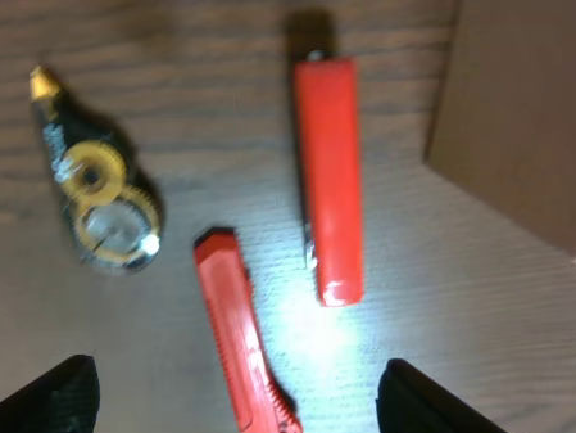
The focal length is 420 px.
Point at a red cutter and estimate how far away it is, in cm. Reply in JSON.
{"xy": [330, 181], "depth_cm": 16.5}
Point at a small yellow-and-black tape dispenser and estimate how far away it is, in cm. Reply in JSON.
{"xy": [99, 212], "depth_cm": 19.4}
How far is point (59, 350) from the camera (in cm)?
24.1
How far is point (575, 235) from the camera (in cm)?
11.0
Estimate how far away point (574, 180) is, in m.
0.111
